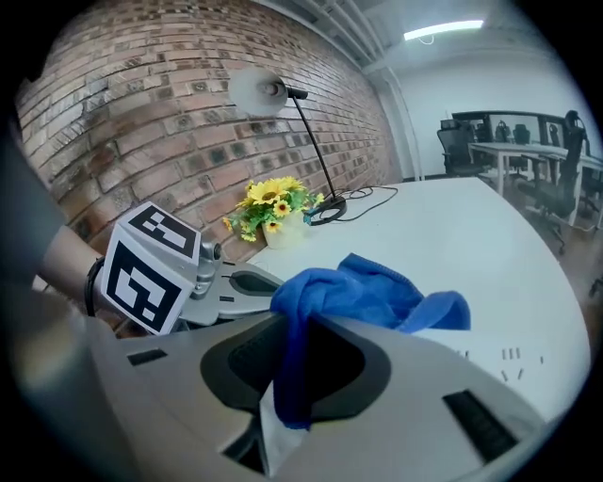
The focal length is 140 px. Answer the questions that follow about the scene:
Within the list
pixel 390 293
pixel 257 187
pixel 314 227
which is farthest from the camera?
pixel 314 227

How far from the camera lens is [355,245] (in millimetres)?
255

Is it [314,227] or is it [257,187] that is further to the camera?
[314,227]

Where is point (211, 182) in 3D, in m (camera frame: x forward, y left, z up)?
(0.309, 0.220, 0.144)

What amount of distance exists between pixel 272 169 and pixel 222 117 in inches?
8.79

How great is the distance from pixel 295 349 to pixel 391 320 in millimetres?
99

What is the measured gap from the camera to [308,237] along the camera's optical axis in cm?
36.3

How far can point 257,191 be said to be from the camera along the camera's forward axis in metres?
0.310

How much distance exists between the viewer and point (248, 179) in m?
0.379

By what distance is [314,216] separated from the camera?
47.2 cm

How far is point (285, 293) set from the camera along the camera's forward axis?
108 mm

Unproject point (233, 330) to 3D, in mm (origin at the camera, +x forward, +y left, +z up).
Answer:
(70, 38, -53)

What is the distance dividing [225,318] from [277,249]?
0.267m

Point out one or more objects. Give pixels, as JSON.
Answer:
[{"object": "blue cloth", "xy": [372, 293]}]

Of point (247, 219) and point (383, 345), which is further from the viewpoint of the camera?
point (247, 219)

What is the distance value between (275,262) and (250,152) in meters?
0.330

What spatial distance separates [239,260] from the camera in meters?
0.371

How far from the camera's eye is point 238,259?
37.0 centimetres
